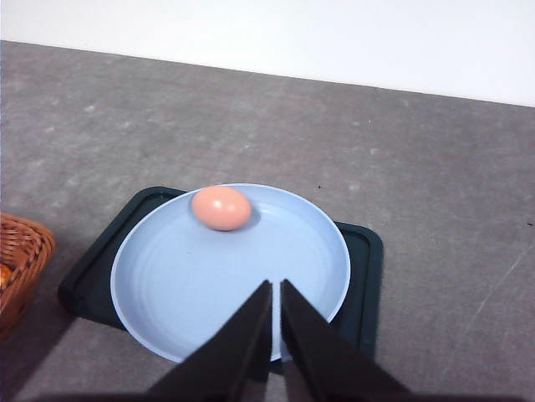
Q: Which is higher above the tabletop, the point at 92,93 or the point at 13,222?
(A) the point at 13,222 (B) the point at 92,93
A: A
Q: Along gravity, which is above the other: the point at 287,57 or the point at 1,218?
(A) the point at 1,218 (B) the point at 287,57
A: A
